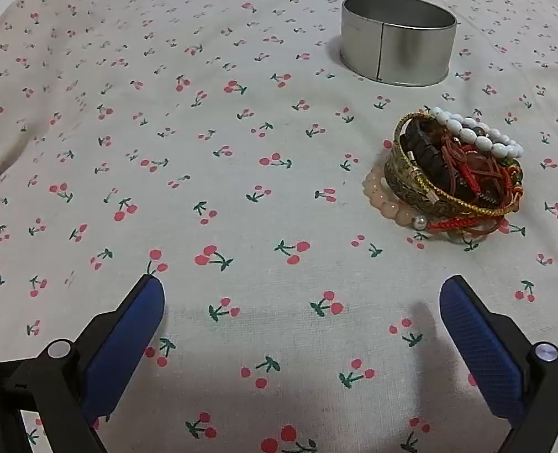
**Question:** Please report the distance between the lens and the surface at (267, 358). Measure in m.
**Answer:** That's 0.121m.

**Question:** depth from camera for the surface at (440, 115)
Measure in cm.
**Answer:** Depth: 17.5cm.

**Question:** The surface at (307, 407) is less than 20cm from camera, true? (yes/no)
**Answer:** yes

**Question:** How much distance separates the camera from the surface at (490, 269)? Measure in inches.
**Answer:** Approximately 5.4in.

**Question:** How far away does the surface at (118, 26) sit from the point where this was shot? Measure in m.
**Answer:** I'd say 0.354m.

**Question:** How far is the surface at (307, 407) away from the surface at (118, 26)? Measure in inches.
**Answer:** It's about 18.2in.

